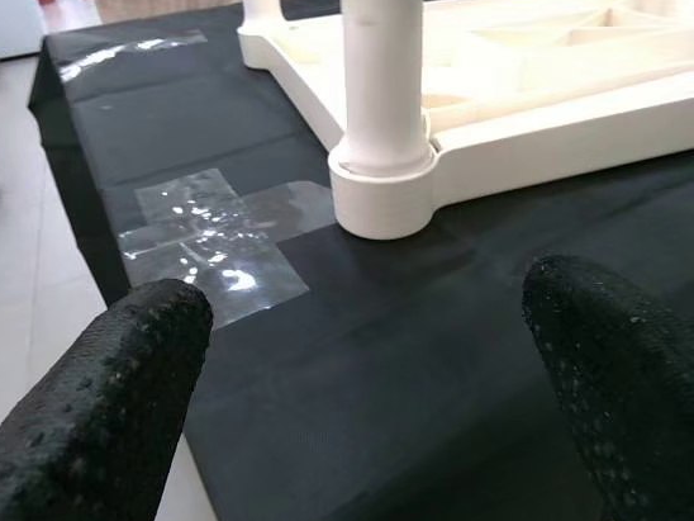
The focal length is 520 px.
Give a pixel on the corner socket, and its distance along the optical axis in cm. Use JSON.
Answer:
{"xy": [383, 193], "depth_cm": 24.9}

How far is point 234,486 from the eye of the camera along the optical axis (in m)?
0.164

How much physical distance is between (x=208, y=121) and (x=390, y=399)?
309 millimetres

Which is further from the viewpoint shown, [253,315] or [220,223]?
[220,223]

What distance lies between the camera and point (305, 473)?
0.164 meters

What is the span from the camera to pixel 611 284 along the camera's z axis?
0.266 feet

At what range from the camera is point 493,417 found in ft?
0.580

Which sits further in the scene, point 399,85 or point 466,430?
point 399,85

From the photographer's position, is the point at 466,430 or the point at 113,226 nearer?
the point at 466,430

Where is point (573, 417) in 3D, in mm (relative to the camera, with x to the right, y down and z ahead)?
(36, 25, 85)

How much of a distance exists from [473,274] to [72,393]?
19.6 cm

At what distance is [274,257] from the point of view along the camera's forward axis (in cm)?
25.5

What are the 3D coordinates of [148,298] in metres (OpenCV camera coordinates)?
(-0.032, 0.006, 0.083)

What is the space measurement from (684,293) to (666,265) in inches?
0.70

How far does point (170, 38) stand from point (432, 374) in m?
0.616

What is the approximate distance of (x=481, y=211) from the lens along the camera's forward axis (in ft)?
0.910

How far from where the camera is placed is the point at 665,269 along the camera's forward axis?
22.9 cm

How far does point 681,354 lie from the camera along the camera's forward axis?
67mm
